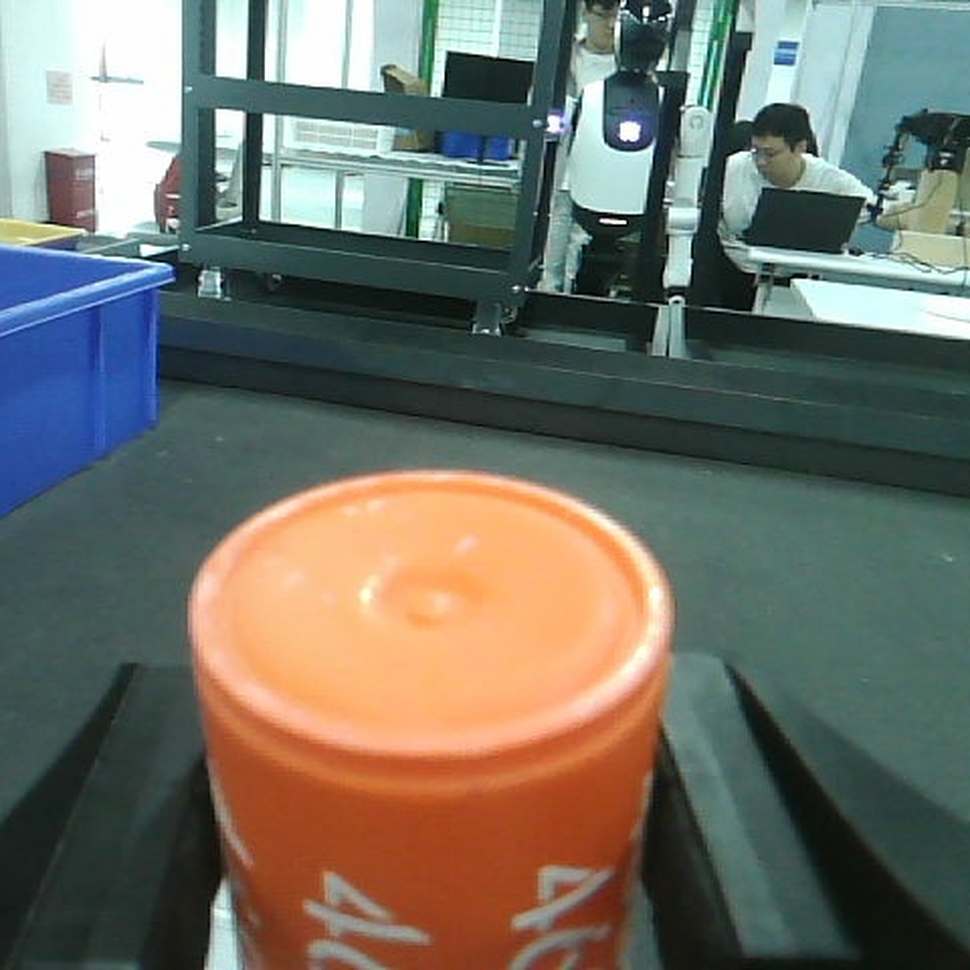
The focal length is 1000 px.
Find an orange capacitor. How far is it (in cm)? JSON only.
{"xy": [433, 647], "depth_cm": 8.6}
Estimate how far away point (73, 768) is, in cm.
9.2
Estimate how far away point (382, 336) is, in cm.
120.8
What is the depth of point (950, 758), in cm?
61.8
